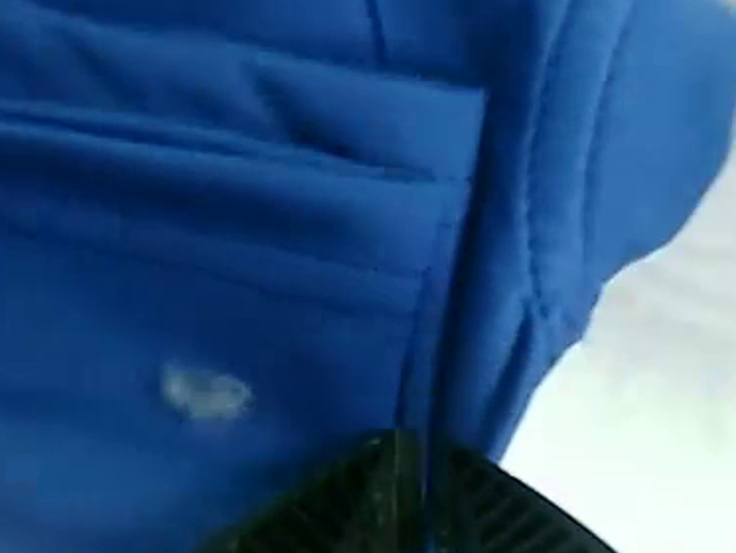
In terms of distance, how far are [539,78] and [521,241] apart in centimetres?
2.4

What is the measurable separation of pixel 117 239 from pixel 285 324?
0.03 metres

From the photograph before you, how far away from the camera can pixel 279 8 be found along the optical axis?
5.23 inches

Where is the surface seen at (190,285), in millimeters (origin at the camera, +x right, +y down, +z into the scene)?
(-26, 1, 134)

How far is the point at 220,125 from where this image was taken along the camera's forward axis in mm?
134

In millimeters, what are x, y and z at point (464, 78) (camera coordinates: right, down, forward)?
(14, -29, 133)

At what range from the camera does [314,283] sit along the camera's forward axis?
0.436 feet

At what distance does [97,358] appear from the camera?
0.446 feet

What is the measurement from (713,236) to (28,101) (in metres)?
0.11

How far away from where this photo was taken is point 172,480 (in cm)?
13.7

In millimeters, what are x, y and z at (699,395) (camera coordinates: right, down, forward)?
(56, 20, 144)

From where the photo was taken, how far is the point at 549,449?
14.5 cm

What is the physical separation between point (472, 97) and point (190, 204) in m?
0.04

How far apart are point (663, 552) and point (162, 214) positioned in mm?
98

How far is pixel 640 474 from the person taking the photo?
0.477 ft

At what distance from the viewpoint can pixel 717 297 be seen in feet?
0.47

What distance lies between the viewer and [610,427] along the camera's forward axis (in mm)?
145
